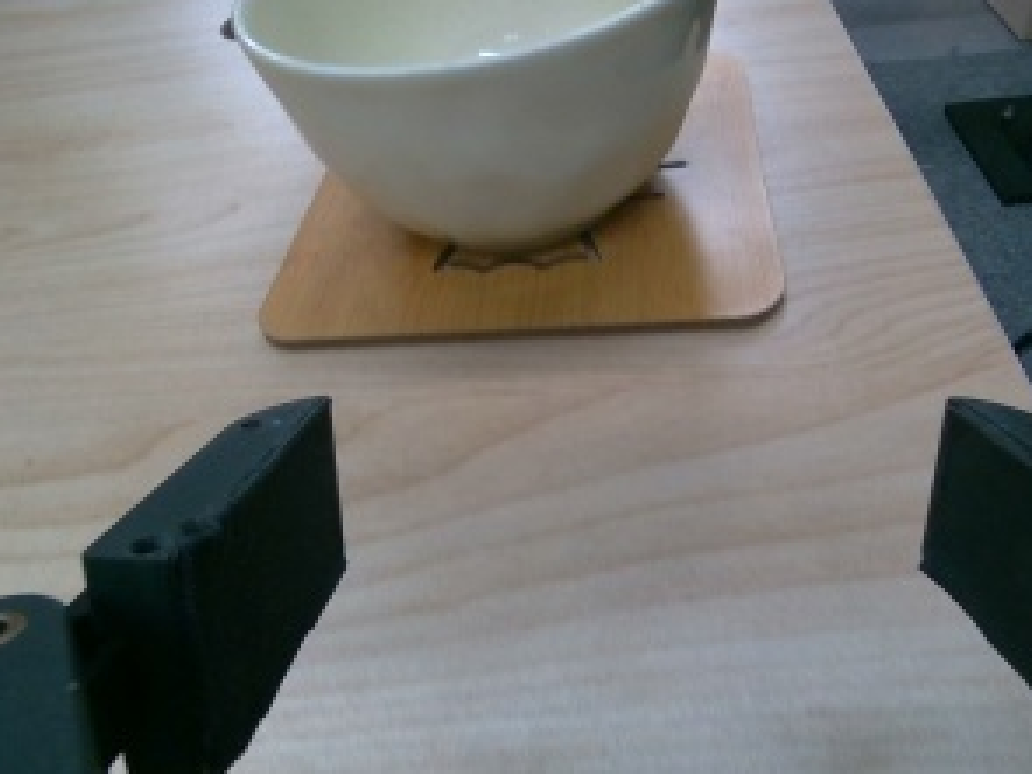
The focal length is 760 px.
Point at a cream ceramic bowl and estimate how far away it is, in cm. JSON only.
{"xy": [484, 89], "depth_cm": 15.1}
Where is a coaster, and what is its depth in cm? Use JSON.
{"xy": [673, 264], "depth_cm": 19.9}
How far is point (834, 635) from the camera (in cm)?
13.4
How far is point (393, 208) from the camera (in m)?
0.194
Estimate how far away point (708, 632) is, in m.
0.137
